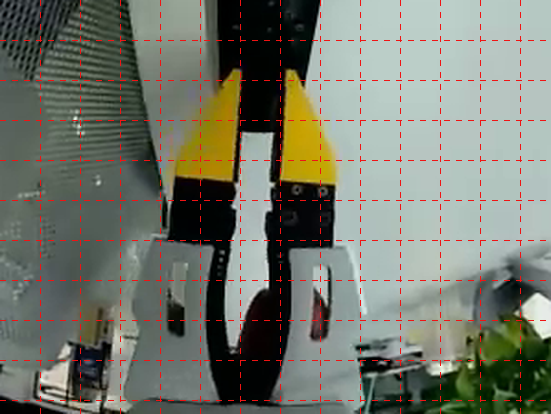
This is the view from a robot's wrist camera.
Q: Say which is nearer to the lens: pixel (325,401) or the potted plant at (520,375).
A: Pixel (325,401), it seems.
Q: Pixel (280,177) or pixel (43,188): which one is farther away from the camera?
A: That's pixel (43,188).
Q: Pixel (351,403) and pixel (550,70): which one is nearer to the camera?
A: Pixel (351,403).
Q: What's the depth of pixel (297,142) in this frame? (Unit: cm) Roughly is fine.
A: Close to 14cm.
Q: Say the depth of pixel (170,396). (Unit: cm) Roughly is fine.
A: About 12cm from the camera.
